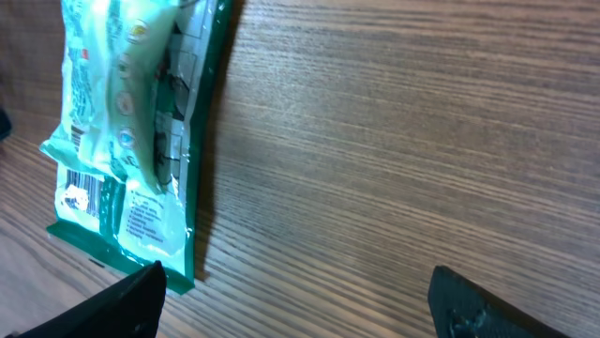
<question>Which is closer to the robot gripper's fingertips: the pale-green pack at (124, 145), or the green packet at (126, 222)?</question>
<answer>The pale-green pack</answer>
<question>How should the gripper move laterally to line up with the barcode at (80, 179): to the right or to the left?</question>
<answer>Left</answer>
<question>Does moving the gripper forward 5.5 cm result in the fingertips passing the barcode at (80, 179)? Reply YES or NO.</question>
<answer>NO</answer>
